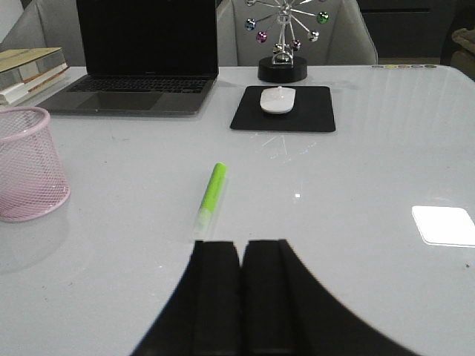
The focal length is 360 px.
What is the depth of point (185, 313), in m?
0.073
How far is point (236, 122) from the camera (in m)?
0.596
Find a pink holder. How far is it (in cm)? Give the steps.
Position in the image: (25, 165)
Endpoints: (35, 107), (35, 218)
Apparent span = 218 - 107 = 111 px
Actual span ≈ 12.5 cm
Distance from the camera = focal length · actual span / apparent span = 360 · 12.5 / 111 = 40.5 cm
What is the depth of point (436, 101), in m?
0.639
